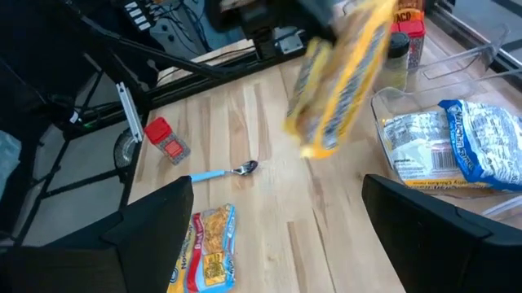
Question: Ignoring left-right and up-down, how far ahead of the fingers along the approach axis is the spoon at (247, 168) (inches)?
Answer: 13.7 in

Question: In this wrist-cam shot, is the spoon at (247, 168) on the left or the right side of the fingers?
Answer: Left

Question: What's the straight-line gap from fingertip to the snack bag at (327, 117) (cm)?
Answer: 13.2 cm

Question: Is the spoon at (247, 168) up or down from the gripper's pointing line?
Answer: Down

